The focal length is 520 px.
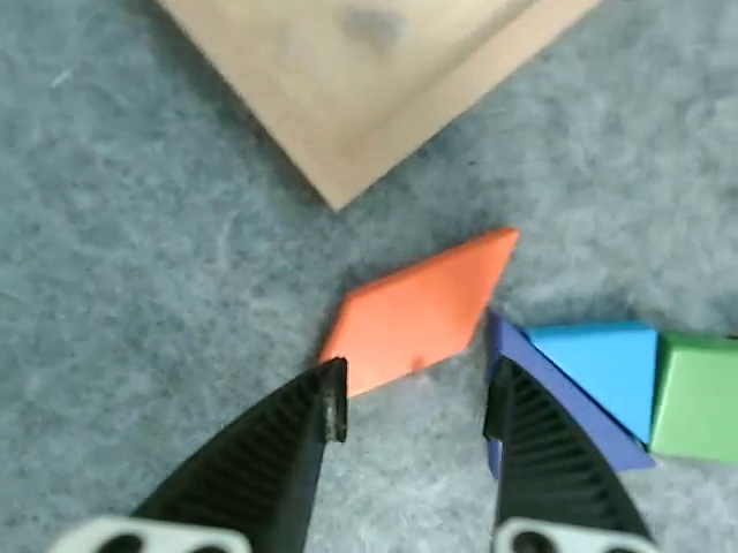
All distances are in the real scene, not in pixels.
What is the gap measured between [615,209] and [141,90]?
12.6cm

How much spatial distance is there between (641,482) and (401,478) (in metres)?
0.074

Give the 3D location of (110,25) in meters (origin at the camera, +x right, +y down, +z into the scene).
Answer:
(-0.065, -0.060, 0.124)

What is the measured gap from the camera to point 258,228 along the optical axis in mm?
136

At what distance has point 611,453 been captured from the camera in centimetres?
14.7

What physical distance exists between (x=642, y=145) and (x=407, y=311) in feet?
0.252

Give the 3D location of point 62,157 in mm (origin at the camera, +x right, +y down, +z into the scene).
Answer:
(-79, -30, 129)

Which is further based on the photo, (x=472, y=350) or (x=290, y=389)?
(x=472, y=350)

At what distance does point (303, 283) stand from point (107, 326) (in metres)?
0.053

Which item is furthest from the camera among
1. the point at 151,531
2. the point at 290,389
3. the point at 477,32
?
the point at 477,32

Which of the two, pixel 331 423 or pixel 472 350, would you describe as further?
pixel 472 350

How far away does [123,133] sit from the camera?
0.129 metres

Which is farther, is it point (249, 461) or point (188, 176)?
point (188, 176)

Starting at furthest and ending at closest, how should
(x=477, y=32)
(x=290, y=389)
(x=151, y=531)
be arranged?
(x=477, y=32), (x=290, y=389), (x=151, y=531)

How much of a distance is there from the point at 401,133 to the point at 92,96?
7.5 cm

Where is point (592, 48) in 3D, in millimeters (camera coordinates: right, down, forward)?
(53, -58, 133)

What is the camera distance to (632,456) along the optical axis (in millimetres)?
147

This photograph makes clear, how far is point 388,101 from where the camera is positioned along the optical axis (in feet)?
0.424

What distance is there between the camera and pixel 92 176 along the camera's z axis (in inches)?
5.12

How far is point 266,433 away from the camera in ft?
0.314

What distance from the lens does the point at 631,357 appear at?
0.141m

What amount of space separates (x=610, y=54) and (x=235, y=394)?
0.439 feet

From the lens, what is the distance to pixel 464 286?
0.134 meters
